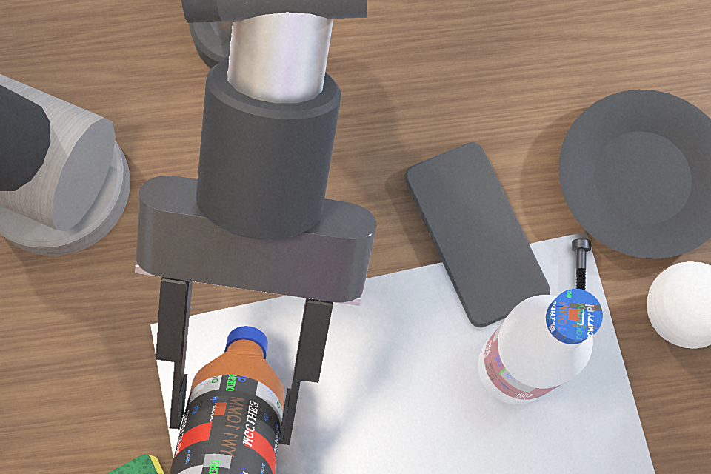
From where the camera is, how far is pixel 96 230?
0.834m

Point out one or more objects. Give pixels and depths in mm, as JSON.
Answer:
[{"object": "bottle", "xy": [232, 412], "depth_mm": 658}]

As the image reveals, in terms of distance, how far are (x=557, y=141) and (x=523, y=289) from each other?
5.27 inches

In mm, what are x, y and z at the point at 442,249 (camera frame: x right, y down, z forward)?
(70, 10, 847)

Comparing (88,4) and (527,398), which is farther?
(88,4)

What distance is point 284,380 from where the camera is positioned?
32.61 inches

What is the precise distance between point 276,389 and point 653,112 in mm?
401

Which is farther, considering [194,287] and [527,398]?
[194,287]

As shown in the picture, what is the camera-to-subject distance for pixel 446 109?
887mm

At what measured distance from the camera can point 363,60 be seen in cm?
89.8

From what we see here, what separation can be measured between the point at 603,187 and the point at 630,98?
0.253ft

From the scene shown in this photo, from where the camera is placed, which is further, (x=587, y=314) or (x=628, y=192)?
(x=628, y=192)

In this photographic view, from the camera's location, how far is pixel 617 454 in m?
0.815

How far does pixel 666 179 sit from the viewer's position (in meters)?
0.867

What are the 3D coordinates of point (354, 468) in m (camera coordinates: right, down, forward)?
(-0.001, 0.178, 0.812)

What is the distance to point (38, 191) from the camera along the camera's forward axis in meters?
0.737

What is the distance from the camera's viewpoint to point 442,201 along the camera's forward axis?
0.857 meters

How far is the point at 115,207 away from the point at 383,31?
0.271 metres
